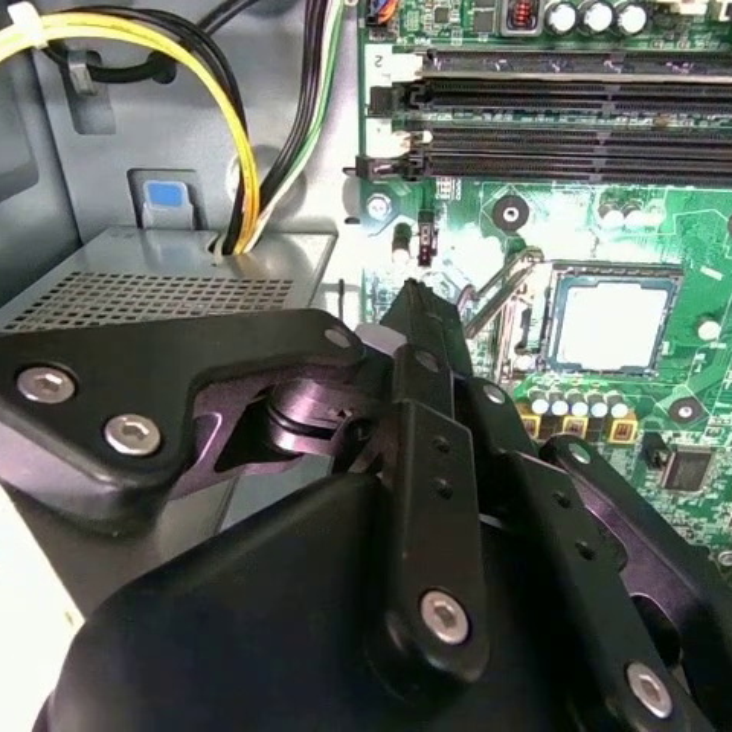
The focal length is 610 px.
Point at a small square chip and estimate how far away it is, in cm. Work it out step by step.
Pixel: (690, 464)
Opposite edges: (668, 463), (706, 474)
Span in the image = sqrt((706 - 668)**2 + (474 - 463)**2) = 40 px
Physical span ~ 1.7 cm
Depth = focal length * physical span / span in the image = 610 * 1.7 / 40 = 25.9 cm
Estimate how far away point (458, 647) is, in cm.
6.2
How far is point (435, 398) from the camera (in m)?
0.114
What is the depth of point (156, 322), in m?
0.094
